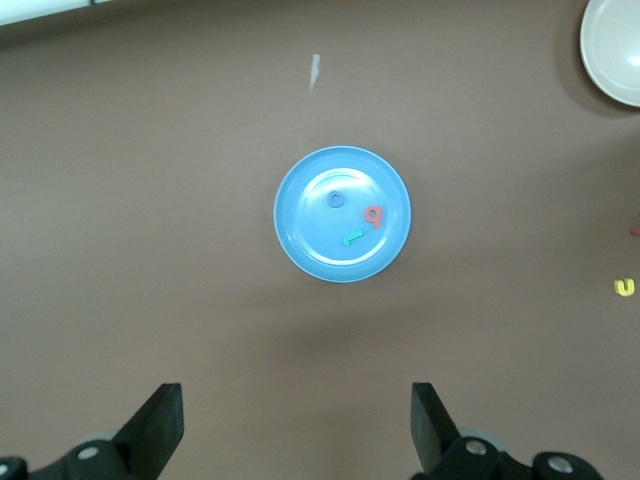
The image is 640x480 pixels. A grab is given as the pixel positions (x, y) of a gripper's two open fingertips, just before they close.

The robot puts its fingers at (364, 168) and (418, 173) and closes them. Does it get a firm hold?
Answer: No

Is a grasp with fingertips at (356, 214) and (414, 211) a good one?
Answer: Yes

